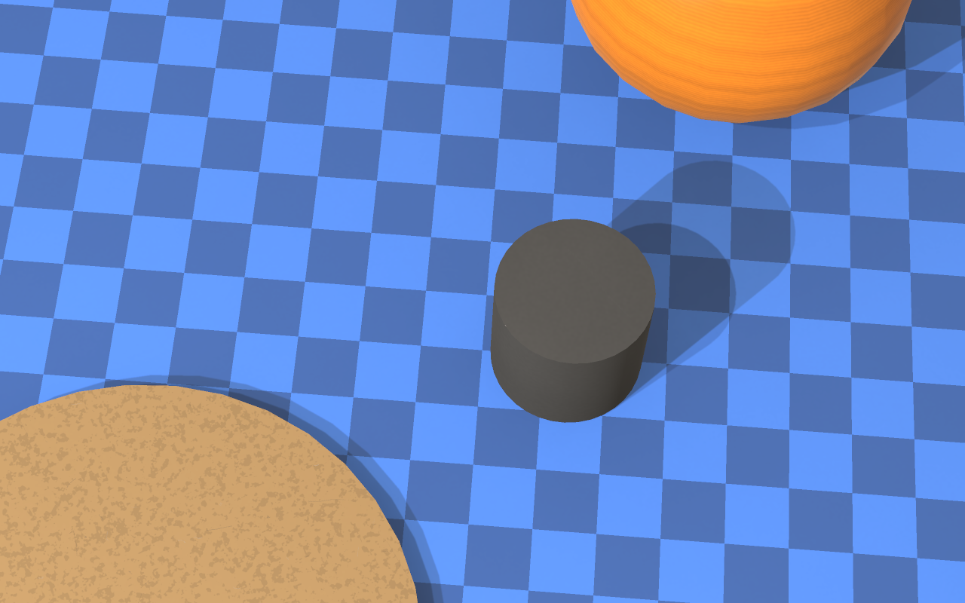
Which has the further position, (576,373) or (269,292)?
(269,292)

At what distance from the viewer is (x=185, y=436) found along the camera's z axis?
35.8 centimetres

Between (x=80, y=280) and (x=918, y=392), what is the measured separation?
0.155m

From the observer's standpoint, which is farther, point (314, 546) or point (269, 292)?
point (269, 292)

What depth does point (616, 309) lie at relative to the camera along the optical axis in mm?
346

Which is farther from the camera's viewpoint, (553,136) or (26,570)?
(553,136)

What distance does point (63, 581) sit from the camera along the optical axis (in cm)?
34.6

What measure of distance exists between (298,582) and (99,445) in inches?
1.71

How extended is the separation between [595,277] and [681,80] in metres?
0.040

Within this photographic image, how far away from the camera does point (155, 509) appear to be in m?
0.352

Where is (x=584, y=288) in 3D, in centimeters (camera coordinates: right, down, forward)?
(1.7, -0.2, 34.8)

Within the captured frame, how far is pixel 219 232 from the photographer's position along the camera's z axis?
381 mm

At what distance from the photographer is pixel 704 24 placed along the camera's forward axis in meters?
0.350

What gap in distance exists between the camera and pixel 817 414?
1.204ft

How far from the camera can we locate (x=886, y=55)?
1.316 feet

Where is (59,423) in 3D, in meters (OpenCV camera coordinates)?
(-0.074, 0.022, 0.359)

